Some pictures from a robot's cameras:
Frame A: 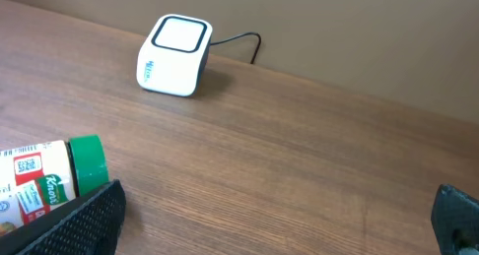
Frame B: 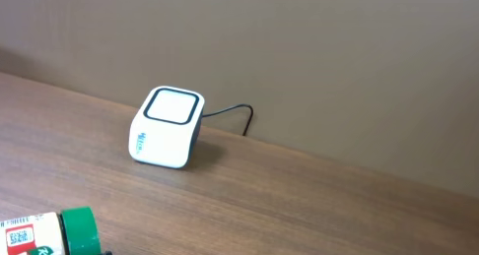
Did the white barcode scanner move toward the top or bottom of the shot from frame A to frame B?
Bottom.

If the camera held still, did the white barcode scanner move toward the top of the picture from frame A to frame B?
No.

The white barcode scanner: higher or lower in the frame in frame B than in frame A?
Lower.

